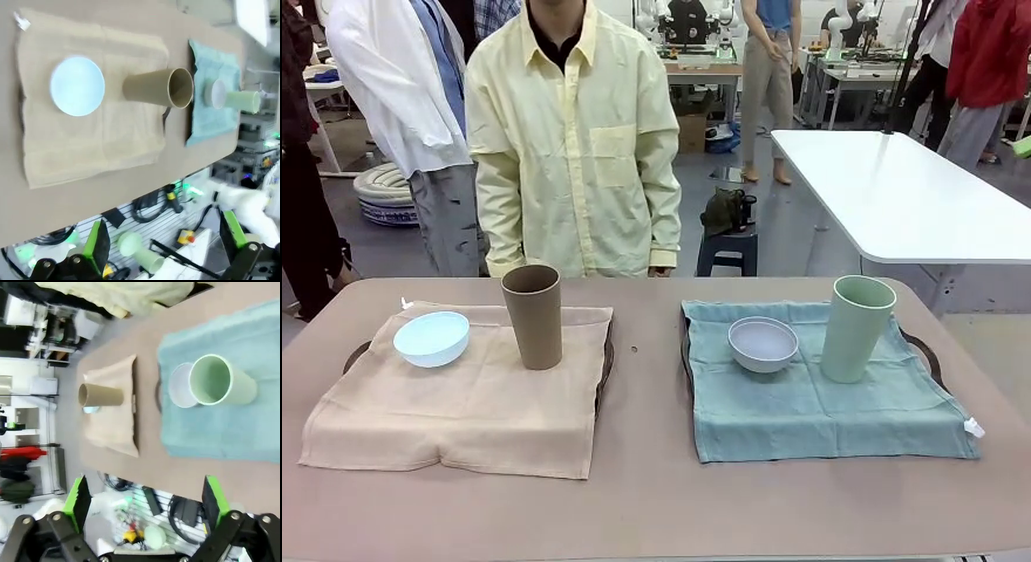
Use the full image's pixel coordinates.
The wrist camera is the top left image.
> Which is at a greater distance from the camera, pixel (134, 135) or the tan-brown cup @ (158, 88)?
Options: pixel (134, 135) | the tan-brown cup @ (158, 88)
pixel (134, 135)
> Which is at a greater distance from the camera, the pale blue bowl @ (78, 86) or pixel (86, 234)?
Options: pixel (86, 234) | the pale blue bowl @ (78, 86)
pixel (86, 234)
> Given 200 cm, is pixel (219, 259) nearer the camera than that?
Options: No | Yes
No
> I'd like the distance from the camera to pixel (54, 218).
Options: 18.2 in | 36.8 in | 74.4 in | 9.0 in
18.2 in
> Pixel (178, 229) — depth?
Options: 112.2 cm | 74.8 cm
112.2 cm
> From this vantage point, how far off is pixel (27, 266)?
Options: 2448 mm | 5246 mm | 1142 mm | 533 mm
533 mm
